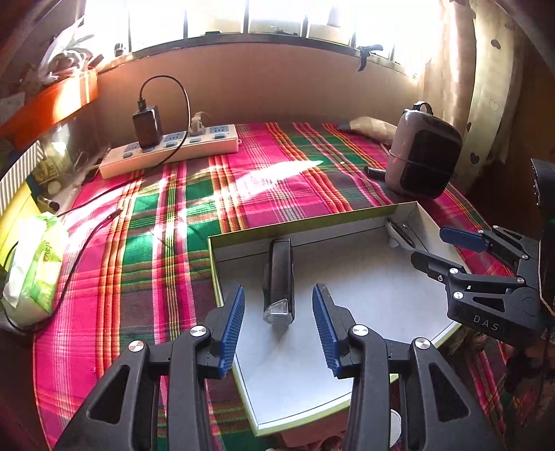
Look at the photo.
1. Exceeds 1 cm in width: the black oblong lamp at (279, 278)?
yes
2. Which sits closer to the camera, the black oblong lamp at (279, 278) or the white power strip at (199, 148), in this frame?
the black oblong lamp
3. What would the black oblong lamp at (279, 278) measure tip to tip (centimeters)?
7.4 cm
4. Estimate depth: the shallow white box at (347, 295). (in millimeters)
176 mm
